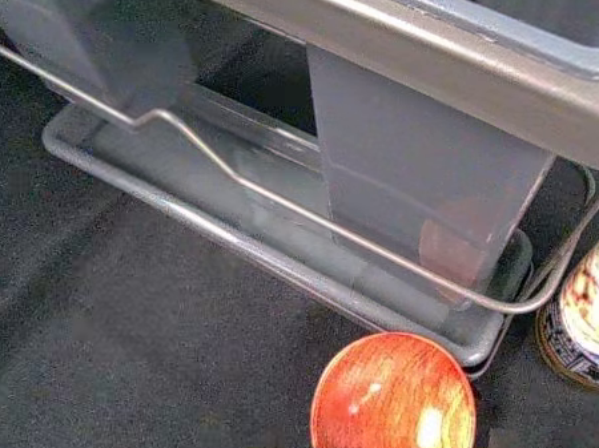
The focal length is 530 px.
Input: Locate the base tray and estimate the distance from the camera (centimeters).
Output: column 257, row 234, 23.8 cm
Input: Is the distance from the camera to pixel column 393, row 144 greater than the distance to pixel column 494, row 120?
Output: Yes.
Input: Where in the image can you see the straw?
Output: Not in this picture.
